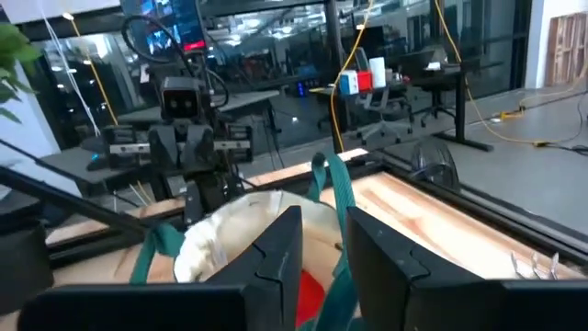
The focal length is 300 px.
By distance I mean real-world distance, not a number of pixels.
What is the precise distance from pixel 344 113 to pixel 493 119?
1.829m

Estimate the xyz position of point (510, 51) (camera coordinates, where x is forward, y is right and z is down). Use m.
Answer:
(4.323, 3.102, -1.674)

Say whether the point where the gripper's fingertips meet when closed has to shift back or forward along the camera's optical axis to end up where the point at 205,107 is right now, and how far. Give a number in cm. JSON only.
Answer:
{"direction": "forward", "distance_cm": 29.2}

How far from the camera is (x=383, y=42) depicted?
11.744ft

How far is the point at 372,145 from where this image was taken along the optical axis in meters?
3.498

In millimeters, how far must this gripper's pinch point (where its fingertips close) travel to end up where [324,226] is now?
146

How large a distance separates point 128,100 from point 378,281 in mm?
3450

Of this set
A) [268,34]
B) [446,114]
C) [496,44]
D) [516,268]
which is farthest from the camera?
[496,44]

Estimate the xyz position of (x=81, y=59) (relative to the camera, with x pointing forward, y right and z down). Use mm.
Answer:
(2781, -2073, -999)

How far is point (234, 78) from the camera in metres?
3.379

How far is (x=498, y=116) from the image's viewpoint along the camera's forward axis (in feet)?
11.917

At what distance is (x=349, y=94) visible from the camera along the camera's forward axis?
2269 mm

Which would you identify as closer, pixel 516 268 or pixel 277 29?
pixel 516 268

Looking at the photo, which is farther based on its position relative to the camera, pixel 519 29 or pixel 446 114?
pixel 519 29

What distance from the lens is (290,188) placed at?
638mm

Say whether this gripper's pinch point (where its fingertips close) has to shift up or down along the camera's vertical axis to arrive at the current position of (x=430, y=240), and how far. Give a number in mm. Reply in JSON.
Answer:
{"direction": "down", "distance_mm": 87}

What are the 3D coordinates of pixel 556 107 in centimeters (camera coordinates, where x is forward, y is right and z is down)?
(367.2, 321.0, -72.0)

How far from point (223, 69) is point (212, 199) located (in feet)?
10.077

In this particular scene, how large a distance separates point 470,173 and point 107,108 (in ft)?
11.290

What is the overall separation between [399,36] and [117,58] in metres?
3.124

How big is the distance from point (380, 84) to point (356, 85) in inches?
8.34

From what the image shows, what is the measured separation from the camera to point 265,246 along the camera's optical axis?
0.238ft

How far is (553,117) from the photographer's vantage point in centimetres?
334.1

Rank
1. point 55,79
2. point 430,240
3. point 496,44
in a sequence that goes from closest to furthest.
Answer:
point 430,240 → point 55,79 → point 496,44

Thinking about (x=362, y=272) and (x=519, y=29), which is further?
(x=519, y=29)

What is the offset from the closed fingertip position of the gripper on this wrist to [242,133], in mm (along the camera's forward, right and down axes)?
(305, -91, -62)

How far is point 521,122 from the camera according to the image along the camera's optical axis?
3.351m
